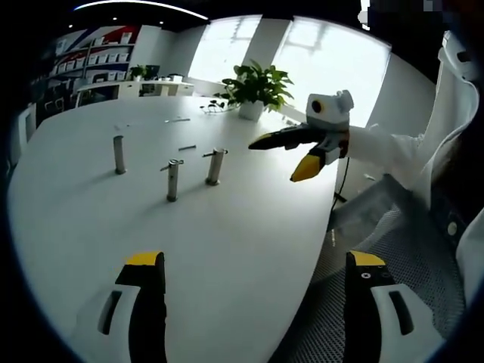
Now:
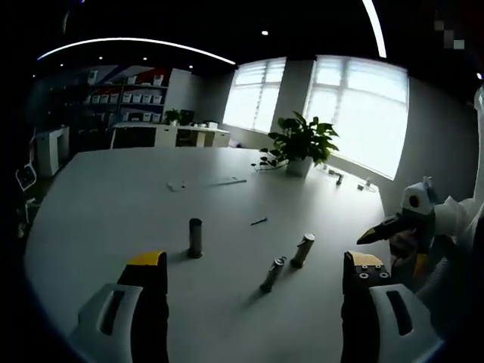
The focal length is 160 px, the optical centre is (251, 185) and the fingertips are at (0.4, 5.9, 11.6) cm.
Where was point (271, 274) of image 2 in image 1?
[168, 177]
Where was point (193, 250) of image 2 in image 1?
[117, 167]
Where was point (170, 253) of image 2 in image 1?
[100, 173]
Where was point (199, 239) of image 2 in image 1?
[120, 154]
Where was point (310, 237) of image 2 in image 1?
[219, 150]
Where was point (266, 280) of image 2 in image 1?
[168, 187]
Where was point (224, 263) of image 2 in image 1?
[142, 177]
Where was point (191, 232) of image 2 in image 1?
[114, 147]
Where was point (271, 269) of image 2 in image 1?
[167, 171]
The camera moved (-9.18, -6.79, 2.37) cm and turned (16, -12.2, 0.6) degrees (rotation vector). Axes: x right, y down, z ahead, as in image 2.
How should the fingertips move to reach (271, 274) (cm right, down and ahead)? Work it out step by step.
Same point in image 1: (168, 177)
Lens distortion: too large to triangulate
Depth by eye ≈ 18.1 cm
Right of the camera ≈ 2.5 cm
Down from the camera ≈ 11.4 cm
Offset = (right, down, depth) − fingertips = (2.5, 11.4, 18.1) − (0.4, 5.9, 11.6) = (2.1, 5.5, 6.5) cm
Between the fingers? no
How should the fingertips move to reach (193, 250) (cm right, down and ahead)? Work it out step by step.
Same point in image 1: (117, 167)
Lens distortion: too large to triangulate
Depth by eye ≈ 22.1 cm
Right of the camera ≈ -9.1 cm
Down from the camera ≈ 10.1 cm
Offset = (right, down, depth) − fingertips = (-9.1, 10.1, 22.1) − (0.4, 5.9, 11.6) = (-9.5, 4.2, 10.5) cm
Between the fingers? no
